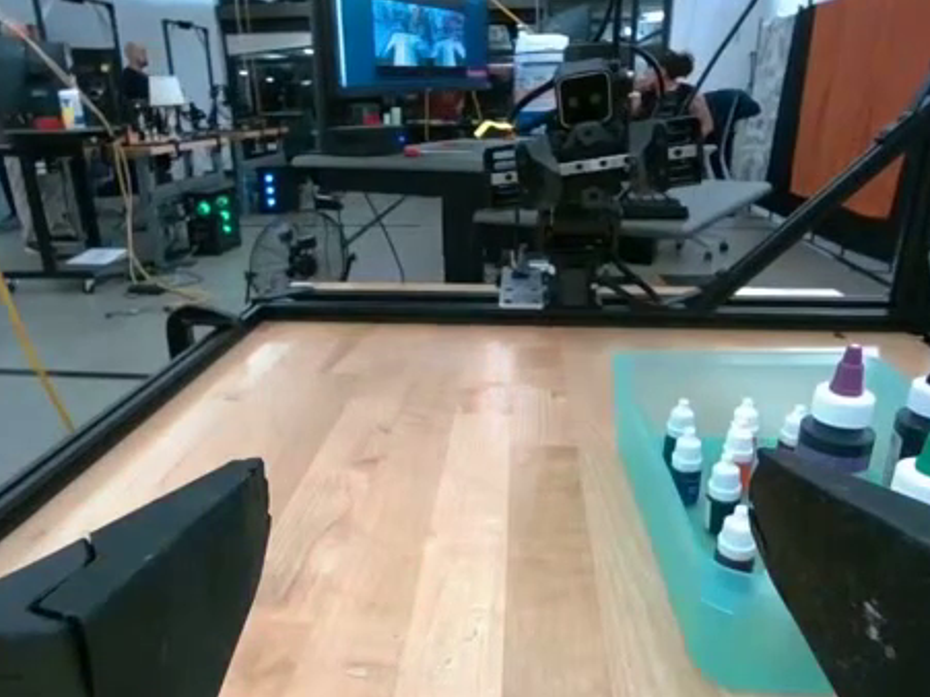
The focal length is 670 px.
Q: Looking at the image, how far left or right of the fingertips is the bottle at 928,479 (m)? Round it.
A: Right by 0.18 m.
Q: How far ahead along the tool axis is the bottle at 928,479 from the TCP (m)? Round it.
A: About 0.13 m.
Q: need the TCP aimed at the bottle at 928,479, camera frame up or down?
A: Down.
